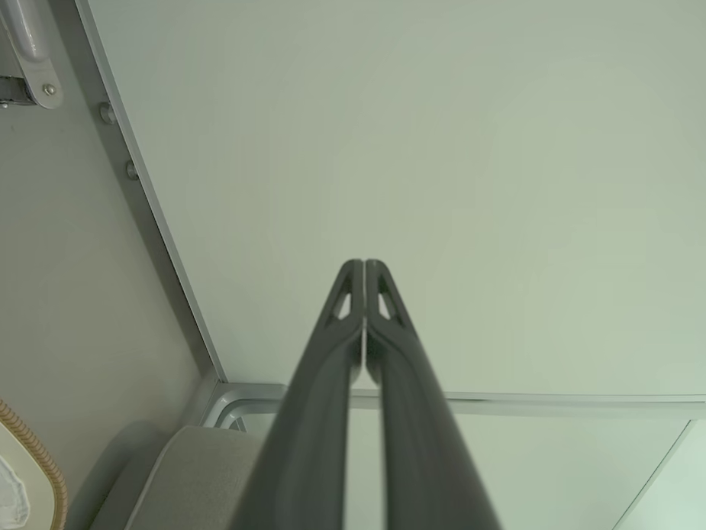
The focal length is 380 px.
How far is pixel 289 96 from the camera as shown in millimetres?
530

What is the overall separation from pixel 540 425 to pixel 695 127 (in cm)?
64.4

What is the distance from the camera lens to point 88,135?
588 millimetres

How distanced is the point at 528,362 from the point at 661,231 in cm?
33.5

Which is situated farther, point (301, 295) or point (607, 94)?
point (301, 295)

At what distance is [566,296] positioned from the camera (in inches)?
25.44

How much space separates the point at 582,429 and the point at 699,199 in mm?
541

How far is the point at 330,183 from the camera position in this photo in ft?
1.965

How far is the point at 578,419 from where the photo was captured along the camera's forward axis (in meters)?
0.798

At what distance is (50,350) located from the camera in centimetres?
52.5

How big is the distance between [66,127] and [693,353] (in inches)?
44.82

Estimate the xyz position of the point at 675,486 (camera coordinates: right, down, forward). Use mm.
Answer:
(793, 547, 892)

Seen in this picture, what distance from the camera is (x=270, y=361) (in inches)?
33.20

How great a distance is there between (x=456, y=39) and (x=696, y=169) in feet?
1.251

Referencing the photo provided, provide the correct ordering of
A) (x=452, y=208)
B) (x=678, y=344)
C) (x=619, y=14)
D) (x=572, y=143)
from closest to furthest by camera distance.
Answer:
(x=619, y=14), (x=572, y=143), (x=452, y=208), (x=678, y=344)

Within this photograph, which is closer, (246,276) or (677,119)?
(677,119)

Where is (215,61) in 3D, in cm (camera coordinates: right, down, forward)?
(-19.3, -28.8, 51.3)

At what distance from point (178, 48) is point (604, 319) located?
2.676ft

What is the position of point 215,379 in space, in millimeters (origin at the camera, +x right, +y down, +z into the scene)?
(-360, 304, 995)

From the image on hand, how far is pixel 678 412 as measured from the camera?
72.2 centimetres

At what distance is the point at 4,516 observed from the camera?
0.378 metres

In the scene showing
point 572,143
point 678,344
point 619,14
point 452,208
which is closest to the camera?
point 619,14

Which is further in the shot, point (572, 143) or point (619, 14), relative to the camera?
point (572, 143)
